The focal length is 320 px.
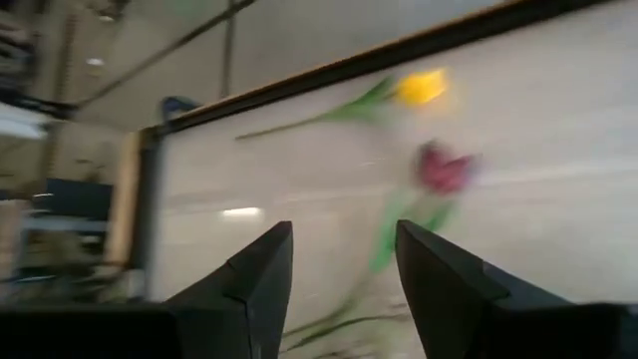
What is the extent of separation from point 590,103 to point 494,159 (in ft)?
0.27

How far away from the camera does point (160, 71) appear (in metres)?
2.65

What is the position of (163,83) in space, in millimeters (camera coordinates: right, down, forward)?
(-1246, -756, 2593)

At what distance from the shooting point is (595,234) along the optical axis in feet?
0.81

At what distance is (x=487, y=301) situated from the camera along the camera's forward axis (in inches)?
2.43

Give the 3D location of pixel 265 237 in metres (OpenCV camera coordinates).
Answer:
(-0.014, 0.016, 0.085)

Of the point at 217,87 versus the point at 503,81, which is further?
the point at 217,87

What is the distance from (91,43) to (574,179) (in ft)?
16.16

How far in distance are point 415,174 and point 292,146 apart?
187mm

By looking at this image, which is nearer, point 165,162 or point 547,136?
point 547,136

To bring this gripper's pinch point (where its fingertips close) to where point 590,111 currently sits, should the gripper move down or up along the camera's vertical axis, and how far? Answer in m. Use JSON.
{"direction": "up", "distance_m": 0.071}

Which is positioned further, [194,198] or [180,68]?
[180,68]

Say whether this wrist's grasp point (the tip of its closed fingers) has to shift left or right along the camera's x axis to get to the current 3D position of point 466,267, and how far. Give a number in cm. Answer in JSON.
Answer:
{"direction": "right", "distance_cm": 2.3}

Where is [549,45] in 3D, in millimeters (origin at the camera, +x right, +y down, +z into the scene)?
(203, -115, 280)

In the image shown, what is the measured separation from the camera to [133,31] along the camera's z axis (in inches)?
122.98

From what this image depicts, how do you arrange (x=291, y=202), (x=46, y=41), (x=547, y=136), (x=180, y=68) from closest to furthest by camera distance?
1. (x=547, y=136)
2. (x=291, y=202)
3. (x=180, y=68)
4. (x=46, y=41)

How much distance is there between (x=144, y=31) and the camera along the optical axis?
2977 millimetres

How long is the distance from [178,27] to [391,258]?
281.8 cm

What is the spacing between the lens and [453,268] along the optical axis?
2.89 inches

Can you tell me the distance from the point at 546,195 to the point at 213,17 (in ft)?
8.04

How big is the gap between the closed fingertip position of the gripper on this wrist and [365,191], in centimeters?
27.1

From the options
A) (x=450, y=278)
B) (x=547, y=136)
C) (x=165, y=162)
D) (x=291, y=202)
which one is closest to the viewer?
(x=450, y=278)

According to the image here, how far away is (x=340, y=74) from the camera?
0.42 m

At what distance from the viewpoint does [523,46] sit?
292 millimetres

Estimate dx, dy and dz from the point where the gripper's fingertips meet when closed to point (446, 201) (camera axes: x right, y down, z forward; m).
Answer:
(0.116, 0.006, 0.209)

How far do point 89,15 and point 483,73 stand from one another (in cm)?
511.5

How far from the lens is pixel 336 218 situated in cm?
39.7
